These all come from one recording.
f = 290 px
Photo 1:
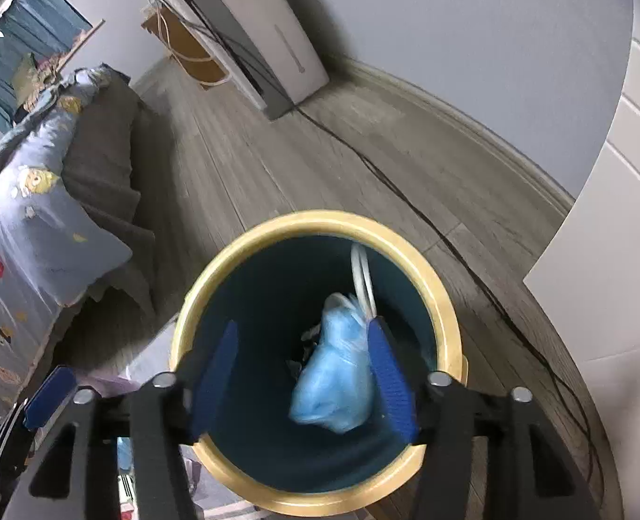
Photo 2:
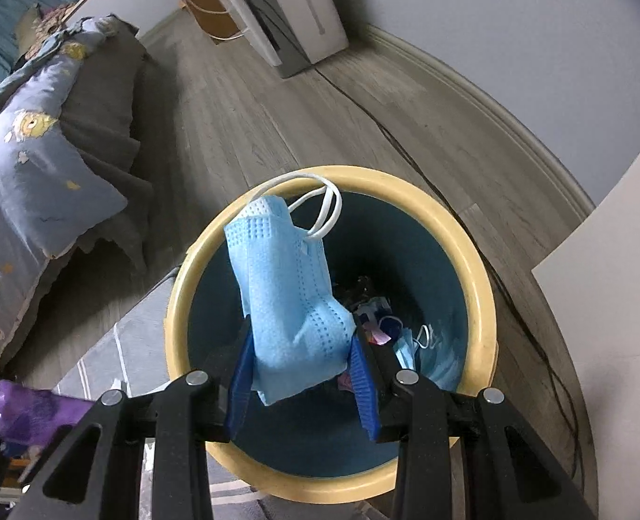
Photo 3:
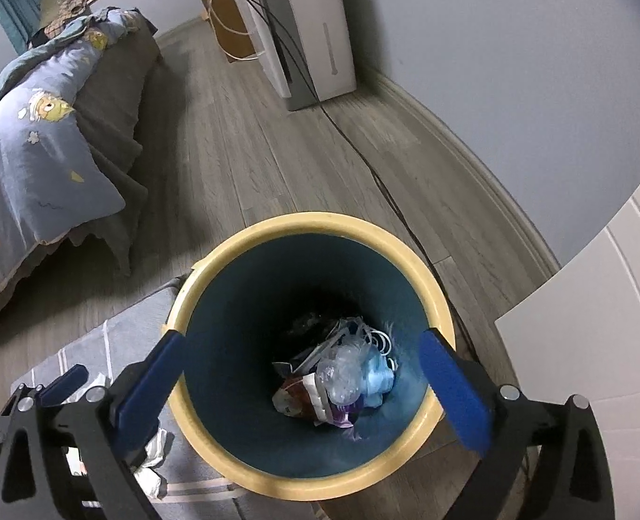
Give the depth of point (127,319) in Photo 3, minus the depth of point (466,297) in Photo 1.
-4.6 in.
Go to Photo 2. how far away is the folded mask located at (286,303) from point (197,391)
1.8 in.
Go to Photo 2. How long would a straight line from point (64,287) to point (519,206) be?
54.9 in.
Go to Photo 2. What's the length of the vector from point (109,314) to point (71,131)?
20.1 in.
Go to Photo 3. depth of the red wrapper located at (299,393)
14.7 in.
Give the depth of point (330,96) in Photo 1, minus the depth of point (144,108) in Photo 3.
-13.1 in.
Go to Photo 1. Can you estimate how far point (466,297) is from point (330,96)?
25.8 in.
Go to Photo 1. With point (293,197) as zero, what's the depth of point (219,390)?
-21.5 in.
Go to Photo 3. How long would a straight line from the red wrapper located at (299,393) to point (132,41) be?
65.6 in.
